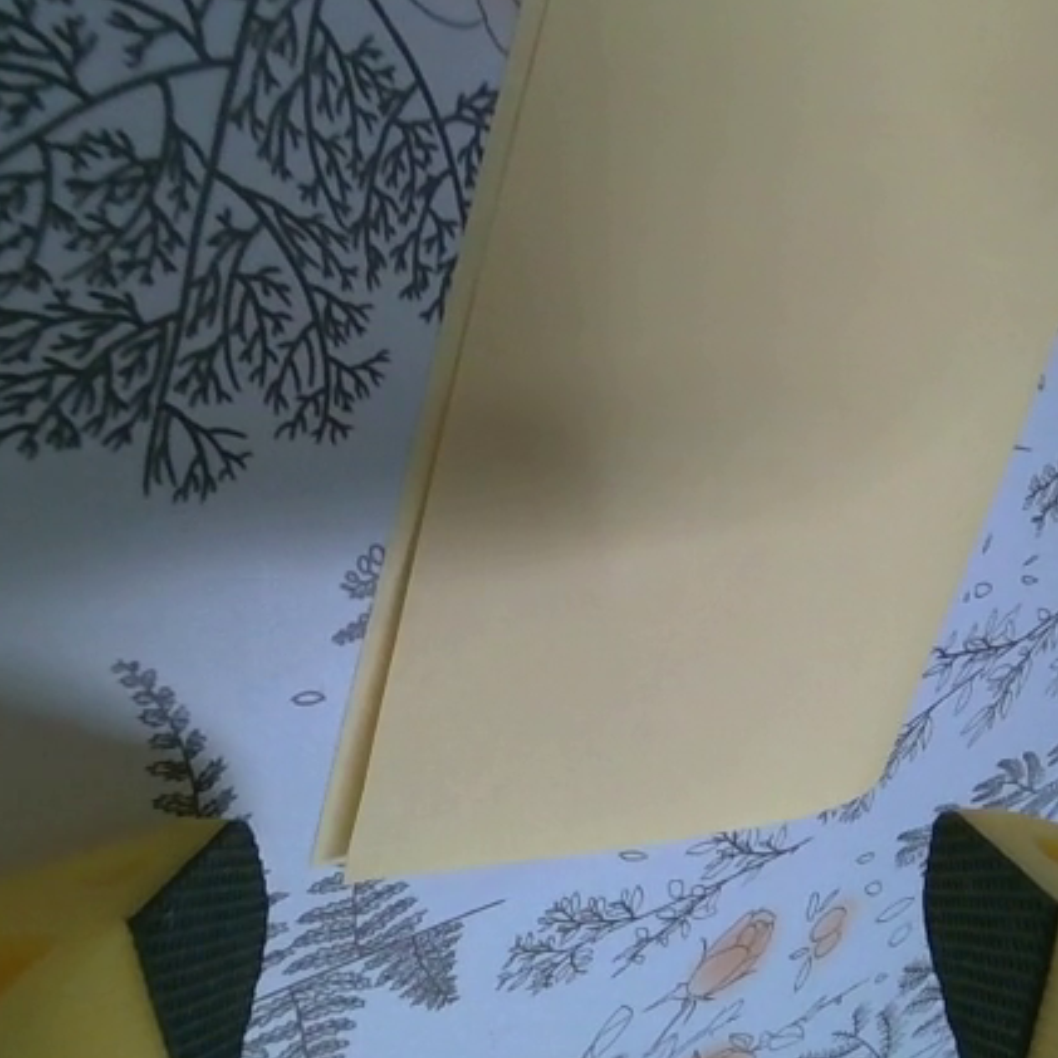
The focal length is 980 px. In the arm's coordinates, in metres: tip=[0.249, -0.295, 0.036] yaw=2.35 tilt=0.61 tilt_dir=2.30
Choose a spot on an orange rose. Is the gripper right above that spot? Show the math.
Orange rose: at (730, 961)
Spot straight below the gripper: (477, 731)
Gap right in the picture: about 0.044 m
Gap up in the picture: about -0.074 m
Picture right, in the arm's axes = (cos(yaw), sin(yaw)) = (cos(2.35), sin(2.35)) = (-0.703, 0.711)
Picture up, in the arm's axes = (-sin(yaw), cos(yaw)) = (-0.711, -0.703)
Move = gap right * picture right + gap up * picture up = 0.044 * (-0.703, 0.711) + (-0.074) * (-0.711, -0.703) = (0.022, 0.083) m
New position = tip + move = (0.249, -0.295) + (0.022, 0.083) = (0.271, -0.212) m
Distance to move = sqrt(0.022^2 + 0.083^2) = 0.086 m
Lined up (within 0.02 m)? 0.086 >= 0.02, so no
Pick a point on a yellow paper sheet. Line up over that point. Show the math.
Yellow paper sheet: at (807, 157)
Spot straight below the gripper: (477, 731)
Gap right in the picture: about 0.043 m
Gap up in the picture: about 0.058 m
Picture right, in the arm's axes = (cos(yaw), sin(yaw)) = (cos(2.35), sin(2.35)) = (-0.703, 0.711)
Picture up, in the arm's axes = (-sin(yaw), cos(yaw)) = (-0.711, -0.703)
Move = gap right * picture right + gap up * picture up = 0.043 * (-0.703, 0.711) + 0.058 * (-0.711, -0.703) = (-0.071, -0.010) m
New position = tip + move = (0.249, -0.295) + (-0.071, -0.010) = (0.178, -0.305) m
Distance to move = sqrt((-0.071)^2 + (-0.010)^2) = 0.072 m
Already lined up (within 0.02 m)? 0.072 >= 0.02, so no
